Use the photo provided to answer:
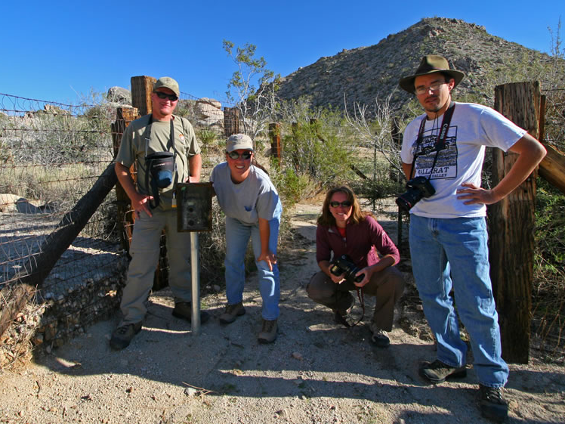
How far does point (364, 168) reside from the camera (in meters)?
8.22

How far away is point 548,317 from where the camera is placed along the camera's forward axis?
3209mm

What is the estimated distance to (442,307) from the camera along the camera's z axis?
8.29 feet

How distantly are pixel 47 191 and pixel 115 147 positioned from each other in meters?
2.77

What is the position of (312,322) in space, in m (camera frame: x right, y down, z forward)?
(0.27, 1.00, 3.46)

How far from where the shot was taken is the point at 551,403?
232cm

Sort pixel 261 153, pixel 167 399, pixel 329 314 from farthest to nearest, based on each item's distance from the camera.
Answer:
pixel 261 153
pixel 329 314
pixel 167 399

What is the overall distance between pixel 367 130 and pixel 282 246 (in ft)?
8.01

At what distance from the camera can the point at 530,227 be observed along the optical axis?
259 centimetres

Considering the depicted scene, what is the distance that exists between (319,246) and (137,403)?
1.71m

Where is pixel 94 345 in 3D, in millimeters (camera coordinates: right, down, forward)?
(-1469, 1038, 3042)

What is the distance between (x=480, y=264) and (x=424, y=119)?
0.96 meters

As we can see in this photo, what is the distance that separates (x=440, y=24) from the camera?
40.2 m

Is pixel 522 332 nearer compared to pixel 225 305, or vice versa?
pixel 522 332

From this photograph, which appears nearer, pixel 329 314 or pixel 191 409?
pixel 191 409

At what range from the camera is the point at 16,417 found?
2.31 metres

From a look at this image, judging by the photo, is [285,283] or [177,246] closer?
[177,246]

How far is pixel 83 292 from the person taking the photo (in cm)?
317

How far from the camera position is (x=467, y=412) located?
7.47ft

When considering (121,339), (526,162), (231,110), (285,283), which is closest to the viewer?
(526,162)

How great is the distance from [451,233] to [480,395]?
3.37ft

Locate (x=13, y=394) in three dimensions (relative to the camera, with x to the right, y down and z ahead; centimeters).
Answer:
(-169, 115, 247)

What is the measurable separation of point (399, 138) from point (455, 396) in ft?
14.3
